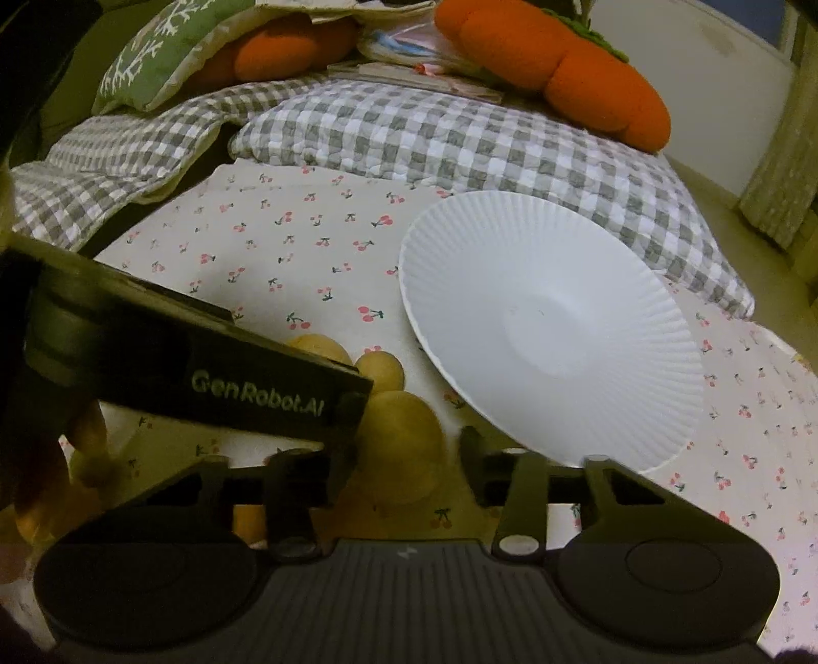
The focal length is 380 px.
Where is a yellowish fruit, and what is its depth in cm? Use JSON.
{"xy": [402, 446], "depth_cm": 12.8}
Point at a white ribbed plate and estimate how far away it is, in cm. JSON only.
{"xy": [549, 326], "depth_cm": 24.5}
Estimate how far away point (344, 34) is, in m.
0.474
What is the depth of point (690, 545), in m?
0.046
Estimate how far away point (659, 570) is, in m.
0.043
